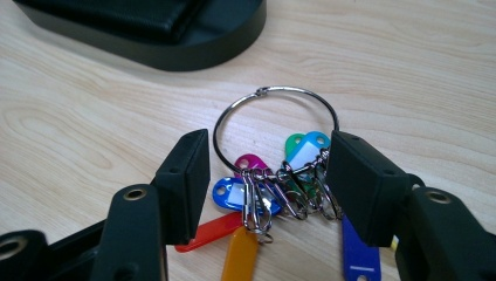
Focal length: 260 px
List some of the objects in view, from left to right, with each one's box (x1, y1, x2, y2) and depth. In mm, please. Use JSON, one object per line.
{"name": "black plastic base", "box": [14, 0, 267, 71], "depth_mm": 250}
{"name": "orange key tag", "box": [174, 212, 243, 253], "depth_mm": 157}
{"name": "blue key tag", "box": [212, 177, 282, 214], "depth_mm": 169}
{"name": "orange key tag", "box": [221, 226, 259, 281], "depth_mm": 142}
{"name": "purple key tag", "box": [234, 153, 268, 178], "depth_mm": 180}
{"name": "blue key tag", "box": [287, 131, 331, 169], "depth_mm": 178}
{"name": "blue key tag", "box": [342, 215, 381, 281], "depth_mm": 147}

